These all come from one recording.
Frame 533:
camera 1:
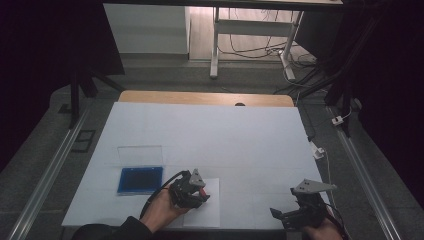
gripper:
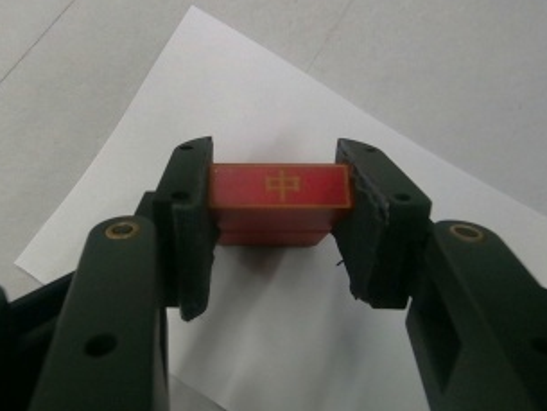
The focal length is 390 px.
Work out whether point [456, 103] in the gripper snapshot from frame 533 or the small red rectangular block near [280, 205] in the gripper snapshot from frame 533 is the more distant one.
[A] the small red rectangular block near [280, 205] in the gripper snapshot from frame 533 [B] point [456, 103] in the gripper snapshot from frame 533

[B]

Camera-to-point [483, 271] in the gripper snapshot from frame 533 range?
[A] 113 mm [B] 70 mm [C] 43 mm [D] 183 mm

[B]

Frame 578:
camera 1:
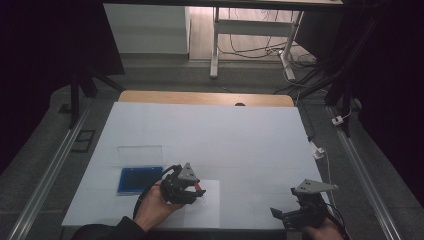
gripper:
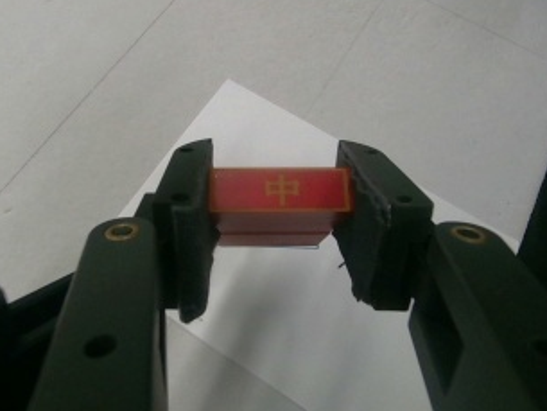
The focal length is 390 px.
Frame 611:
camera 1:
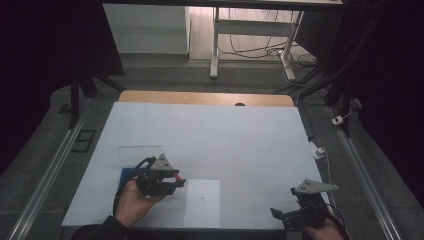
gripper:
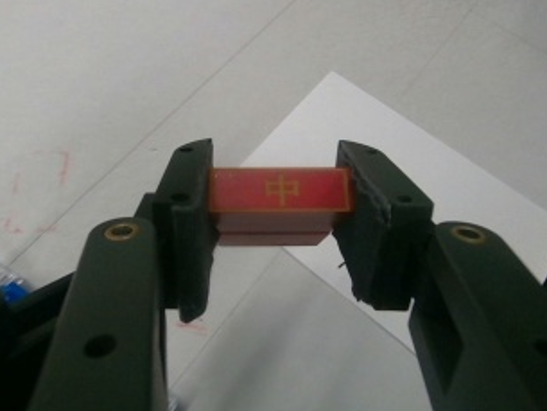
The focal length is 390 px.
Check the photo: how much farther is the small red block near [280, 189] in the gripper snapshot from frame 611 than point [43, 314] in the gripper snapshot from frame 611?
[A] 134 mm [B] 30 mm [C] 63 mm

[B]

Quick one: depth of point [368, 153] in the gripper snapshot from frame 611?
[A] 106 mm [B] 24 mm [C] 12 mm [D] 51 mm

[A]

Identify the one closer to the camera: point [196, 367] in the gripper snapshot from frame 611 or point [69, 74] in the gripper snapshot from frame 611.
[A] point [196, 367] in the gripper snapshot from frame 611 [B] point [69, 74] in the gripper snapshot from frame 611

[A]

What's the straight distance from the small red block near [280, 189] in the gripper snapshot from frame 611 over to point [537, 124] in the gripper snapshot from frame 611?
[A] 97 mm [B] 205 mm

[B]

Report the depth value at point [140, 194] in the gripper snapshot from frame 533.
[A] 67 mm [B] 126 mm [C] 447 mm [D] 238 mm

[B]

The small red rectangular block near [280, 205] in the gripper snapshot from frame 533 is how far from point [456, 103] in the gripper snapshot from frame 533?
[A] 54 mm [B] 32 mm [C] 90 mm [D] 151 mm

[C]

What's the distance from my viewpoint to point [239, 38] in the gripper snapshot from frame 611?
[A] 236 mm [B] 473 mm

[A]

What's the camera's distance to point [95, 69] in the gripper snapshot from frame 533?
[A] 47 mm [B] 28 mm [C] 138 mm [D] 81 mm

[C]

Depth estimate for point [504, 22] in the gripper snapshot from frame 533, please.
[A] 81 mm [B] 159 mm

[B]

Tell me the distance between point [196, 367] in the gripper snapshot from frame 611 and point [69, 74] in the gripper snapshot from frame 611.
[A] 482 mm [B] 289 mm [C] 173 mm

[C]

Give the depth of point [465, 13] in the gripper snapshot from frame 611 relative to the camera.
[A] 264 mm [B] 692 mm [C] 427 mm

[A]

